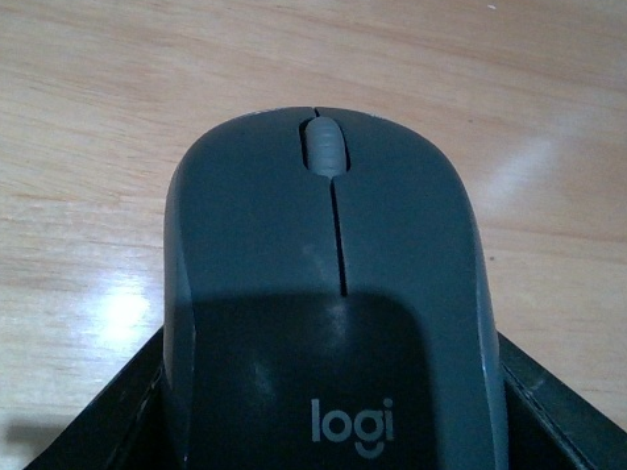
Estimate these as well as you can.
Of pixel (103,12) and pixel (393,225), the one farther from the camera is pixel (103,12).
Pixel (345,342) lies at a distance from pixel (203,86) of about 10.1 cm.
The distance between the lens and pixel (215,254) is 8.0 cm.
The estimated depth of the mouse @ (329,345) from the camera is 7.3 cm.
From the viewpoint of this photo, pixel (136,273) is 11.8 cm away.
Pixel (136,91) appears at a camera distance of 14.1 cm.
